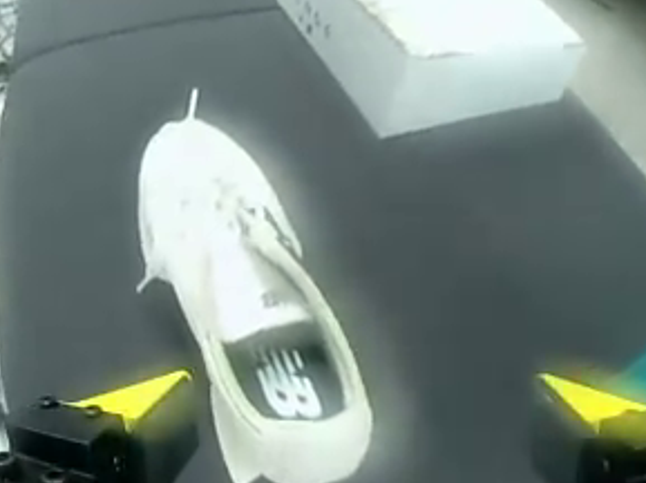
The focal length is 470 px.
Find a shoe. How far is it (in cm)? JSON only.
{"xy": [291, 434], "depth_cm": 19.4}
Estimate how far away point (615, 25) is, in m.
2.867
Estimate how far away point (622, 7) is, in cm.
318.3
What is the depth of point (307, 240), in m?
0.375
